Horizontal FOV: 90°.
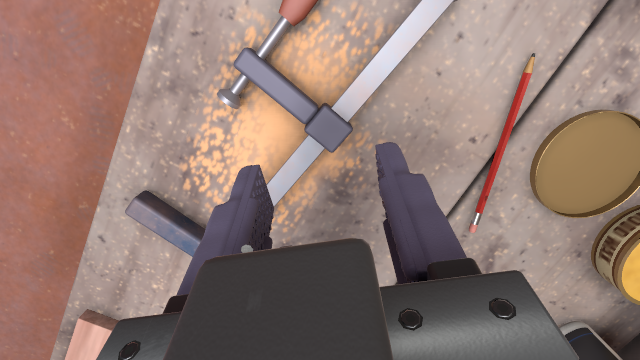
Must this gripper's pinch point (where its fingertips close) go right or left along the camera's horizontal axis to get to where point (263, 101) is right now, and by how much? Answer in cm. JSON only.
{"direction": "left", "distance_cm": 5.2}

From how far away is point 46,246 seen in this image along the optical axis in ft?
4.072

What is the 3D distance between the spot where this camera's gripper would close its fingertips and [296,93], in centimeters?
13.3

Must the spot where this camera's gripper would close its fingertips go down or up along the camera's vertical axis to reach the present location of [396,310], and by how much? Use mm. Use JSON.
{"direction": "down", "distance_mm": 28}

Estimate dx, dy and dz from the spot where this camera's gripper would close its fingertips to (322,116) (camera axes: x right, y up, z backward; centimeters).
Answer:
(0.1, 5.4, -11.6)

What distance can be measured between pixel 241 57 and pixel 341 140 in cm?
10.7

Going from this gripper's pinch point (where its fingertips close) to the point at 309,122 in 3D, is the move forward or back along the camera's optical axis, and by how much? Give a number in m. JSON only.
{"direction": "forward", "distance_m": 0.120}

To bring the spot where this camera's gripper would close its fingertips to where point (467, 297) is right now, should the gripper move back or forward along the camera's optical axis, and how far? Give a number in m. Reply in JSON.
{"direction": "back", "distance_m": 0.092}

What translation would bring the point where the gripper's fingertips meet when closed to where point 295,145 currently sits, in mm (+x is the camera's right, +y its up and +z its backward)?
(-24, 32, -148)

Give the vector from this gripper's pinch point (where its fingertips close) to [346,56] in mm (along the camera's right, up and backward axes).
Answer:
(22, 106, -119)

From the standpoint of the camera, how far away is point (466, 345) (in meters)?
0.058

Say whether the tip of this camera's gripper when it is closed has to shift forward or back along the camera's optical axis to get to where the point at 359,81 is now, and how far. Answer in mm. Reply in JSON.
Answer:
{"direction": "forward", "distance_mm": 113}

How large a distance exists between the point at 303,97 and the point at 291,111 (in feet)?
0.051

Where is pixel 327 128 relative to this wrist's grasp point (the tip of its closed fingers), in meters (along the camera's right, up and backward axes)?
(0.006, 0.044, -0.119)

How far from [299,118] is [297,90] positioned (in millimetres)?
23

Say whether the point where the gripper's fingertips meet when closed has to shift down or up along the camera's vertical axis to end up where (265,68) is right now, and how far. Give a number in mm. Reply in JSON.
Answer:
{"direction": "up", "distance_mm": 90}

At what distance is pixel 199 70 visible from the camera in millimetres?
284

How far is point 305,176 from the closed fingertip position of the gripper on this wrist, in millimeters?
161

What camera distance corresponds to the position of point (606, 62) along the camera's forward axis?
278 millimetres

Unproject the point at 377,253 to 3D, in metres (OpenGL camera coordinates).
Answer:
(0.063, -0.080, -0.349)
